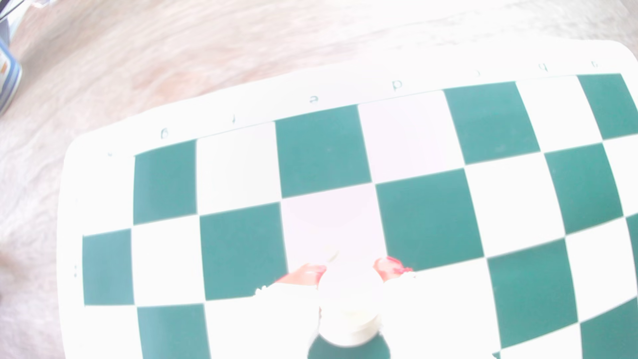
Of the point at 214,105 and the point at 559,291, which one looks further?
the point at 214,105

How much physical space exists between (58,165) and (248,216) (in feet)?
0.460

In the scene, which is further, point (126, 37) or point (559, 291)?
point (126, 37)

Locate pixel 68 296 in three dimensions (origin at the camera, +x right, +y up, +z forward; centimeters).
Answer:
(-14.1, -5.8, 16.4)

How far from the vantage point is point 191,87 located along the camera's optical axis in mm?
194

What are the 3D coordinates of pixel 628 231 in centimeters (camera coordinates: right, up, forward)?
(13.2, -1.9, 13.6)

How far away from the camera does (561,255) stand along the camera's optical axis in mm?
139

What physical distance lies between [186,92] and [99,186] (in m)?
0.069

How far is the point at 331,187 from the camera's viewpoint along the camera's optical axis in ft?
0.535

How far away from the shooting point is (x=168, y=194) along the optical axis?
174 mm

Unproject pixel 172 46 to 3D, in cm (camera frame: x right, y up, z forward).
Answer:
(-9.4, 8.2, 20.8)

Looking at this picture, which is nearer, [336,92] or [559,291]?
[559,291]

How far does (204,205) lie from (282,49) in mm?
86

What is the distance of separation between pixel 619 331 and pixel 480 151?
107 millimetres

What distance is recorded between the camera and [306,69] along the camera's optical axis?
0.186 meters

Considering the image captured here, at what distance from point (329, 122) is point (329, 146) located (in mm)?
11

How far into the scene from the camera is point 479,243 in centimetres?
14.7

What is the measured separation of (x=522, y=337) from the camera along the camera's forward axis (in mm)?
131

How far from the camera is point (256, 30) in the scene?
0.200 m

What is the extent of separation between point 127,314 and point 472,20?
8.69 inches

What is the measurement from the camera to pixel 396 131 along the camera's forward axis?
16.8cm
